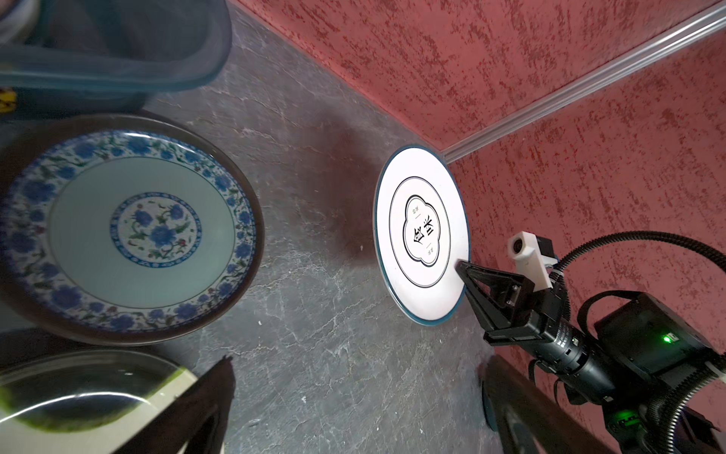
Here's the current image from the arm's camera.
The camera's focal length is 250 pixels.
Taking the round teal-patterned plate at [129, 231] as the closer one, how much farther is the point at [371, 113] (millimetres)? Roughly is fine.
320mm.
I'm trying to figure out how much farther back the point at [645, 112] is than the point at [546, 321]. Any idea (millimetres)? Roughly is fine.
300mm.
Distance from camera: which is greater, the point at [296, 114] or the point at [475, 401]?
The point at [475, 401].
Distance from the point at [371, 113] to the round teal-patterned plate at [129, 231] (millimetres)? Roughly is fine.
422mm.
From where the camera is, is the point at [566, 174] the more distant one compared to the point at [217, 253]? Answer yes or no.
Yes.
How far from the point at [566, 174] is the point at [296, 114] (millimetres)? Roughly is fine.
671mm.
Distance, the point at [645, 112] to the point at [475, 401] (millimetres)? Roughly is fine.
680mm.
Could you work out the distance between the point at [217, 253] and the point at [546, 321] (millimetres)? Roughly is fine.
318mm.
